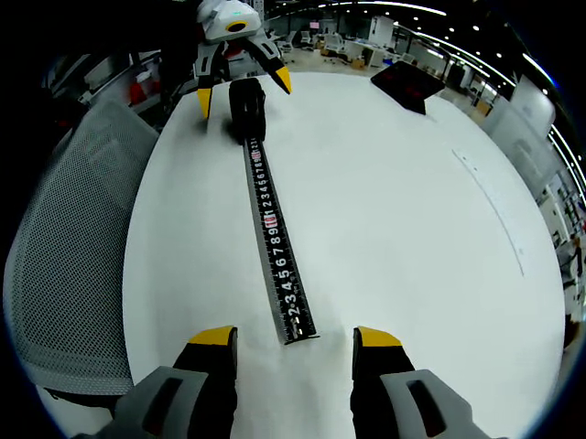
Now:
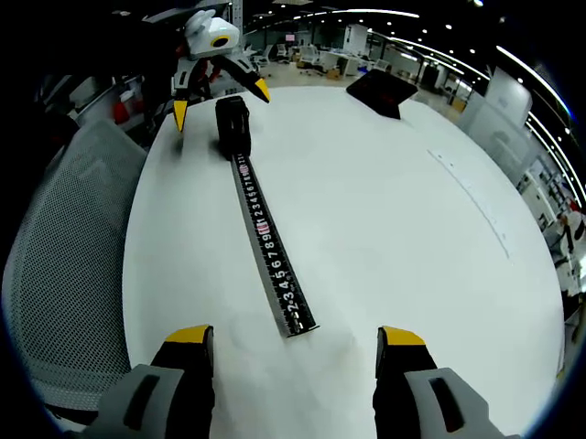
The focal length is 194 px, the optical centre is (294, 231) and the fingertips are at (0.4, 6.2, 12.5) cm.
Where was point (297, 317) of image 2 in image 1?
[297, 323]
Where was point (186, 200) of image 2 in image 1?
[194, 186]
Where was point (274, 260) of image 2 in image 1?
[278, 257]
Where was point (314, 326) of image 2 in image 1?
[314, 335]
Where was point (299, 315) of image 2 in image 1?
[299, 320]
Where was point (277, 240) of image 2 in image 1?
[284, 236]
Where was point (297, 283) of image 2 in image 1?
[300, 286]
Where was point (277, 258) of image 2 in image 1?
[283, 256]
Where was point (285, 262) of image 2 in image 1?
[290, 261]
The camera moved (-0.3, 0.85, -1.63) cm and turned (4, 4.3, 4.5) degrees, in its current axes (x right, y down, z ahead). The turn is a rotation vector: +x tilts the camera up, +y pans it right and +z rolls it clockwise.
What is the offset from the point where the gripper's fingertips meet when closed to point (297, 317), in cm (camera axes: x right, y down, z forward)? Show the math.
Match in image 1: (297, 323)
Lens distortion: small
Without the rotation = (297, 323) rotated by (-4, -4.3, -4.5) degrees = (290, 340)
Disparity in y = 340 - 317 = 23 px
Pixels from centre = 340 - 231 = 109 px
Depth = (focal length · move down - pixels from centre · move ahead) / disparity = (194 · 0.85 - 109 · (-1.63)) / 23 = (164.9 - (-177.67)) / 23 = 342.57 / 23 = 14.9 cm
Right of the camera ≈ 0.2 cm
Down from the camera ≈ 7.1 cm
Offset = (right, down, depth) - fingertips = (0.2, 7.1, 14.9) - (0.4, 6.2, 12.5) = (-0.2, 0.9, 2.4) cm
If I closed now, would that point be between the fingertips? no
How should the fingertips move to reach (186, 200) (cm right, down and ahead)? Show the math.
Match in image 1: (194, 186)
Lens distortion: too large to triangulate
Depth by eye ≈ 21.1 cm
Right of the camera ≈ -13.3 cm
Down from the camera ≈ -3.9 cm
Offset = (right, down, depth) - fingertips = (-13.3, -3.9, 21.1) - (0.4, 6.2, 12.5) = (-13.7, -10.1, 8.6) cm
If I closed now, would that point be between the fingertips? no
